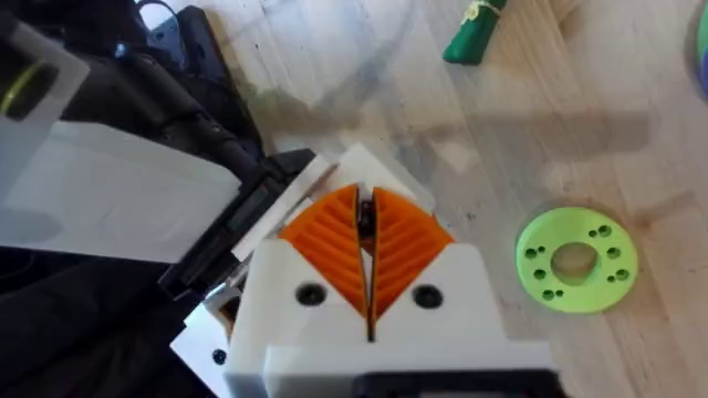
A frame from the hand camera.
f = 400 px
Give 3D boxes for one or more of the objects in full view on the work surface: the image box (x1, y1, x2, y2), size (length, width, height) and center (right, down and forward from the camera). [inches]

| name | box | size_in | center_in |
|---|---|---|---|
| lime green ring | [516, 208, 638, 313] | [3.5, 3.4, 0.8] | [7.2, 1.9, 13.2] |

